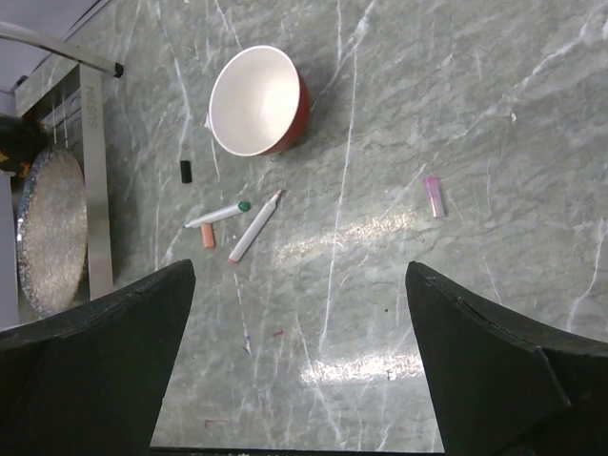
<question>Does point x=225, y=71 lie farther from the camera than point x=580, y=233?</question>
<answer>Yes.</answer>
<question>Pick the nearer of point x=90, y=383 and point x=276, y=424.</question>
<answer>Closer: point x=90, y=383</answer>
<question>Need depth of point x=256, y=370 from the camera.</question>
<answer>Its depth is about 0.449 m.</answer>
